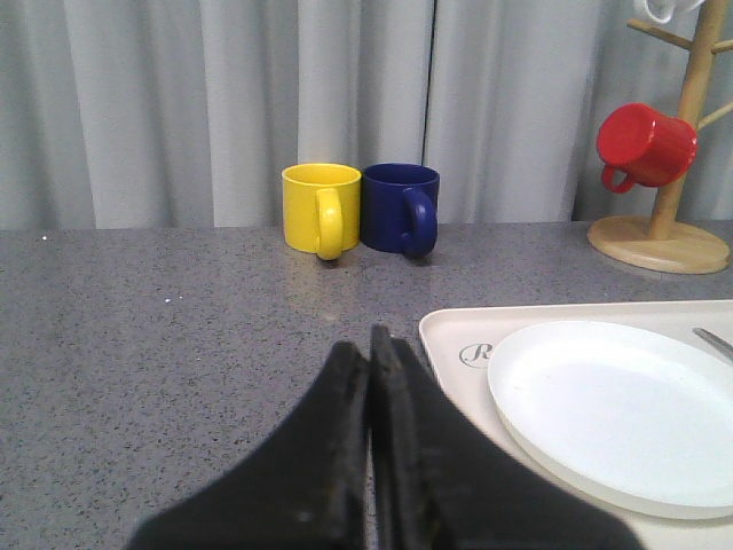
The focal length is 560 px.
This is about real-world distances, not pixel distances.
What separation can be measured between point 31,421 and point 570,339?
1.301 feet

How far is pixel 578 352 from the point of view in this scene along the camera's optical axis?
454 millimetres

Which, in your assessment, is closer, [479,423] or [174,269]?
[479,423]

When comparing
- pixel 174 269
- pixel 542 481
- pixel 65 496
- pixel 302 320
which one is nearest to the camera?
pixel 542 481

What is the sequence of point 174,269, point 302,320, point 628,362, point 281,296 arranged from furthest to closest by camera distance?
1. point 174,269
2. point 281,296
3. point 302,320
4. point 628,362

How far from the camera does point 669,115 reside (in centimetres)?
69.3

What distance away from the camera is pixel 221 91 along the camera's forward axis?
0.62 m

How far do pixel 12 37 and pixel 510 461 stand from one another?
28.28 inches

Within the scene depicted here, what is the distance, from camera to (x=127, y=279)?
0.56 meters

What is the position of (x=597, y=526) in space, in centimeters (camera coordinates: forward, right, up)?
(5.8, 2.4, -2.9)

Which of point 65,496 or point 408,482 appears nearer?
point 408,482

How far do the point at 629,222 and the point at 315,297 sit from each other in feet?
1.37

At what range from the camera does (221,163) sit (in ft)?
2.16

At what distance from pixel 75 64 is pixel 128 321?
0.30m

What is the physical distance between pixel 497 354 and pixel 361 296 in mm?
157

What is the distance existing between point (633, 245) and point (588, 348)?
9.11 inches

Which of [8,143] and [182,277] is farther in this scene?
[8,143]

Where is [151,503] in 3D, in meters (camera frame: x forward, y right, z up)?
(0.311, -0.119, -0.140)

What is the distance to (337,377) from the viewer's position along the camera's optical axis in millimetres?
101

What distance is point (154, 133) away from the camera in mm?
656

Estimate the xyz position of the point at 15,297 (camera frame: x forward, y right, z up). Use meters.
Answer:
(0.520, -0.323, -0.044)

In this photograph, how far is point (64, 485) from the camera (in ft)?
1.05

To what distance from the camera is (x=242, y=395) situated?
1.295 feet
